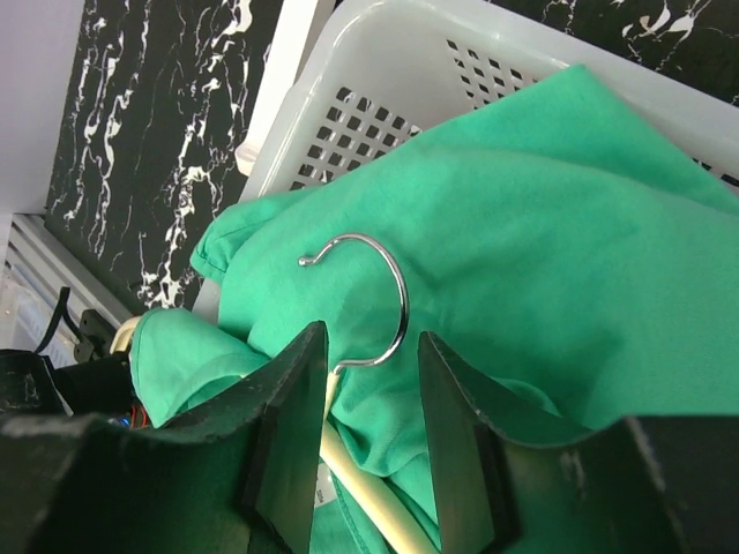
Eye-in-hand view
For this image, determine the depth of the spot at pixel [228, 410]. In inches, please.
Close to 3.2 in.
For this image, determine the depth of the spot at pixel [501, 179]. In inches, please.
Close to 5.3 in.
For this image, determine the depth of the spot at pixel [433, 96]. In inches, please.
Close to 9.2 in.
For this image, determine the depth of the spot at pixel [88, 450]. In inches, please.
Close to 1.3 in.
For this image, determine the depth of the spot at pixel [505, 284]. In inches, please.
Close to 5.4 in.
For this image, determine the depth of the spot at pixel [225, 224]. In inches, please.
Close to 8.6 in.
